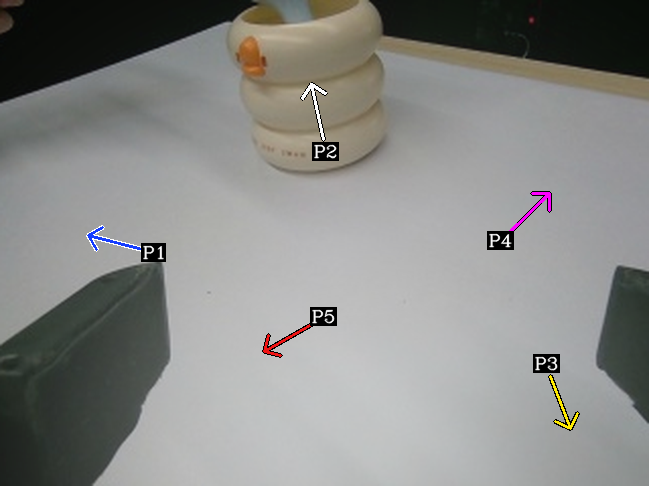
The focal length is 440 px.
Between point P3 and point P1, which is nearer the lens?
point P3
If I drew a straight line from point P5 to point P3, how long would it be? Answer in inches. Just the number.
5.2
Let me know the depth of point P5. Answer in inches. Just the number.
8.3
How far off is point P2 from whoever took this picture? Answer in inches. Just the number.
10.8
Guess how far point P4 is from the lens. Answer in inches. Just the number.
10.5
